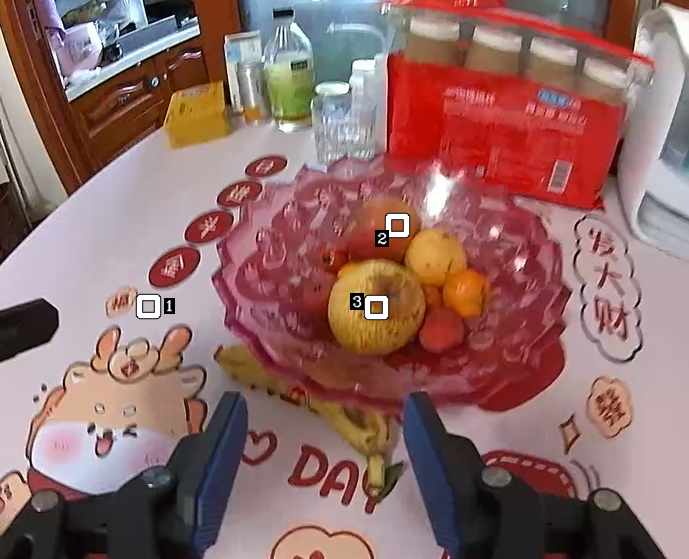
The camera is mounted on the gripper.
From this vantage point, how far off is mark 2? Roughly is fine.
0.33 metres
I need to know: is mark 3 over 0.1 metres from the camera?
yes
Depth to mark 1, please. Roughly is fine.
0.35 metres
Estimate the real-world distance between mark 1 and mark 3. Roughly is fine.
0.23 metres
